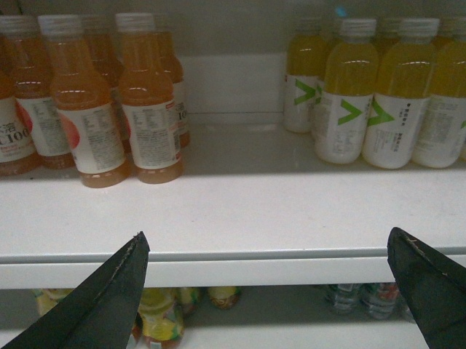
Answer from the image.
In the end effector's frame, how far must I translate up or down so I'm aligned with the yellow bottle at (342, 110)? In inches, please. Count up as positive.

-1.6

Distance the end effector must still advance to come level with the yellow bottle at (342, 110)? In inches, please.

11.5

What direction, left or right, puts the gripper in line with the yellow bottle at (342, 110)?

right

